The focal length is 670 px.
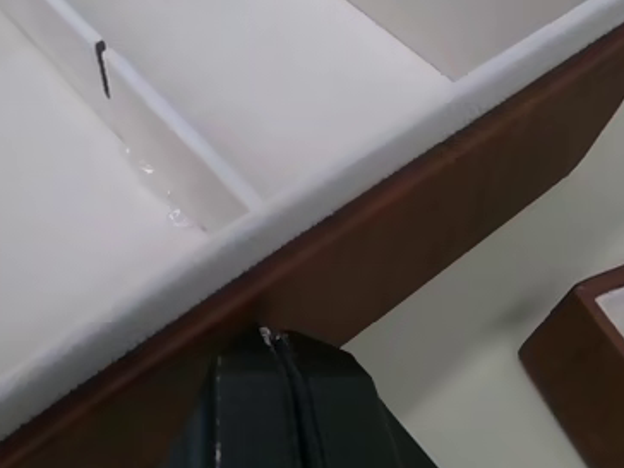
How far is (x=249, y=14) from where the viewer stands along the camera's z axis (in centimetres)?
19.3

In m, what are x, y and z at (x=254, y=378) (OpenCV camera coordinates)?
(-0.006, 0.016, 0.072)

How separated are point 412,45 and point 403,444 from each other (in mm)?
137

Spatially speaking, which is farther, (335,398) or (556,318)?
(556,318)

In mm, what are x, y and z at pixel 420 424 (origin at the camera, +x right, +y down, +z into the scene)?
(22, 39, 138)

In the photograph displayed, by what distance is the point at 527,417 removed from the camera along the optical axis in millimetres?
142

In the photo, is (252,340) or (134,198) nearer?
(252,340)

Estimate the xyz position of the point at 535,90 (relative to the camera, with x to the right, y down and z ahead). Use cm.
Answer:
(3.8, -2.4, 12.3)

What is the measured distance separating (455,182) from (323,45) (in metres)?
0.082

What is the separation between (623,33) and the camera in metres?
0.134

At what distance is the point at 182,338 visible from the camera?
8.8 centimetres

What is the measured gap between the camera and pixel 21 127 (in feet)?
0.538

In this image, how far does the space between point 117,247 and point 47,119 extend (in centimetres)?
4.5

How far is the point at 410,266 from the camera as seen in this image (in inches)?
5.56

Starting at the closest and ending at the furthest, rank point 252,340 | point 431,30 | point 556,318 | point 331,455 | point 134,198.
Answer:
point 331,455 → point 252,340 → point 556,318 → point 134,198 → point 431,30

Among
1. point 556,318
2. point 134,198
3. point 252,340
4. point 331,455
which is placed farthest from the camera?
point 134,198

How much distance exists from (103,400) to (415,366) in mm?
79

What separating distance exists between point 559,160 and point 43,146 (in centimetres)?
12.4

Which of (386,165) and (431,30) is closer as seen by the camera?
(386,165)

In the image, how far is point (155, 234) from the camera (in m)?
0.149

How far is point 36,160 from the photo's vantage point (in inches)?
6.25

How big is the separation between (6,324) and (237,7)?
11.1 centimetres

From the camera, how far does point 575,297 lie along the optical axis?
0.125 meters
